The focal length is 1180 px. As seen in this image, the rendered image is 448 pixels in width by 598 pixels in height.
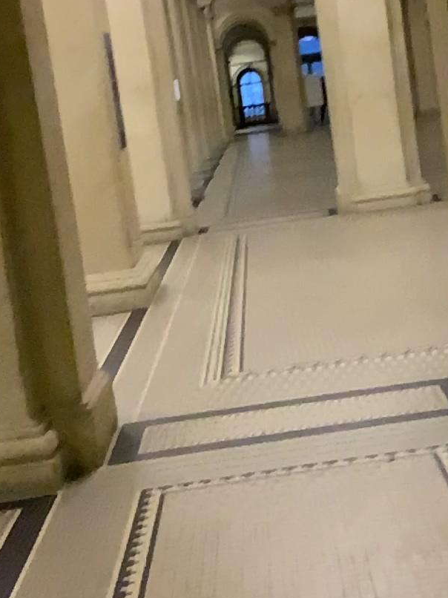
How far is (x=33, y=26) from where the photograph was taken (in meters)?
4.95

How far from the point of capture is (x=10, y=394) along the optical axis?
4924 mm

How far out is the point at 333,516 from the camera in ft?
13.6

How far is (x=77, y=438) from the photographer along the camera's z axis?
509 cm

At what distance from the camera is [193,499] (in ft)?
14.8

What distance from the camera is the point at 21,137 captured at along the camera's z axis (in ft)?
16.1
